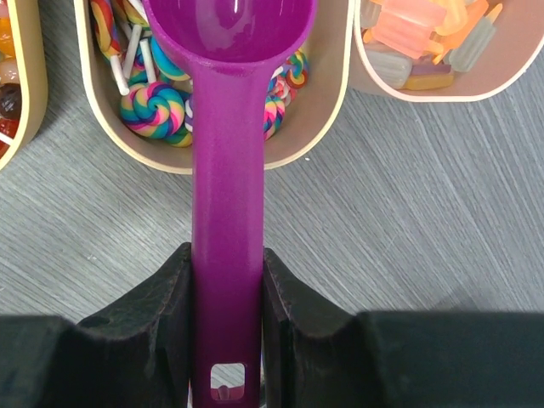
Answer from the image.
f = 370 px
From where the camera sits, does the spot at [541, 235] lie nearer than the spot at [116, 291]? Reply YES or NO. NO
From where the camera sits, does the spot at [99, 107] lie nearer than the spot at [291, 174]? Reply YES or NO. YES
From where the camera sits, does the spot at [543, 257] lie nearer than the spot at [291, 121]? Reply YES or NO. NO
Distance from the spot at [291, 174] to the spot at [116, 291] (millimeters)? The distance of the spot at [116, 291] from the spot at [291, 174] is about 119 mm.
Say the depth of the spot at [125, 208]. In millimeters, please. Looking through the camera, the spot at [125, 208] is about 184 mm away.
